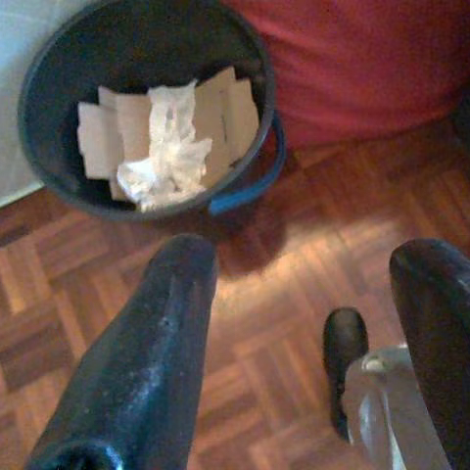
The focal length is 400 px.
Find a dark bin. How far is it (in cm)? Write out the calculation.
Pixel: (129, 46)
Edges: (19, 110), (274, 110)
Apparent span = 274 − 19 = 255 px
Real span ≈ 30.4 cm
Distance from the camera = focal length × real span ÷ apparent span = 400 × 30.4 ÷ 255 = 47.7 cm
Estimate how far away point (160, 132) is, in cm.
59.0
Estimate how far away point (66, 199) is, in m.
0.422
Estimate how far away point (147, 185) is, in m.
0.552
